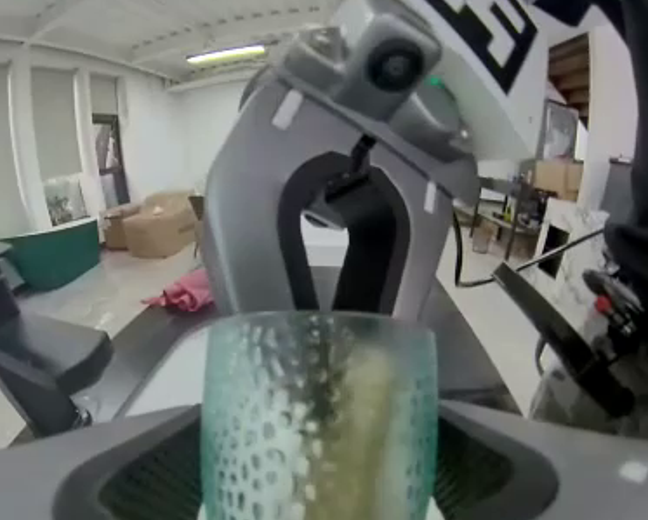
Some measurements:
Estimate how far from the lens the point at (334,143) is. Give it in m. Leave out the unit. 0.080
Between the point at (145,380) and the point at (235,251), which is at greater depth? point at (145,380)
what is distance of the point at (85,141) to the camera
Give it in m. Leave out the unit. 2.692
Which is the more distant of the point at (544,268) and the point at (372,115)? point at (544,268)
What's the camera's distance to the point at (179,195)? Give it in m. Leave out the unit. 3.058
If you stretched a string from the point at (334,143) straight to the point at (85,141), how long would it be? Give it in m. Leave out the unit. 4.497
